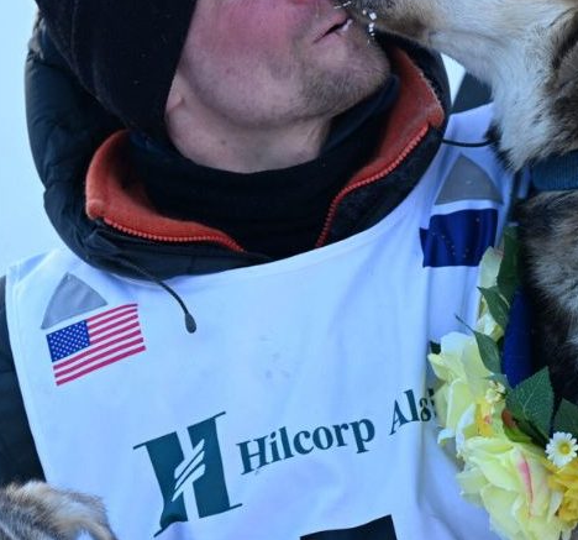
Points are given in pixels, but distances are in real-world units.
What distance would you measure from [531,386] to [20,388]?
1083 mm

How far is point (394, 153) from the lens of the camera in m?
3.22

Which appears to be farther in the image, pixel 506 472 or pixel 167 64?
pixel 167 64

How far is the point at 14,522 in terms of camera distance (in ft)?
9.57

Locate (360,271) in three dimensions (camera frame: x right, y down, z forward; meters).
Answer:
(0.13, 0.00, 3.16)

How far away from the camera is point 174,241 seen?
323 centimetres

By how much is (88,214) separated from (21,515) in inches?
25.3

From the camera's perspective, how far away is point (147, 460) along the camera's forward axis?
3142 mm

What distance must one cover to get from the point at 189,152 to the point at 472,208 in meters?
0.64

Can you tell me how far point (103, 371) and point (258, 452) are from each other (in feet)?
1.14

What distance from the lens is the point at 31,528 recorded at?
292 centimetres

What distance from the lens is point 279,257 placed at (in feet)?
10.8

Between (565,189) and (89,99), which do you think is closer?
(565,189)

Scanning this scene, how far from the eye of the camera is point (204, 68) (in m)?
3.45

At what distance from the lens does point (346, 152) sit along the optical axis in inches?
132

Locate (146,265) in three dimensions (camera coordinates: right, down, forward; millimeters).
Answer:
(-272, -9, 3249)

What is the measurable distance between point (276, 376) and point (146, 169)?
1.99 ft

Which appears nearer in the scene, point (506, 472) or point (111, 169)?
point (506, 472)

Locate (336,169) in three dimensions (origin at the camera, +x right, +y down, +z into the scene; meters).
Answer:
(0.09, -0.20, 3.34)

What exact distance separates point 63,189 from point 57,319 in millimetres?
295

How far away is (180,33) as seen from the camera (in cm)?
343
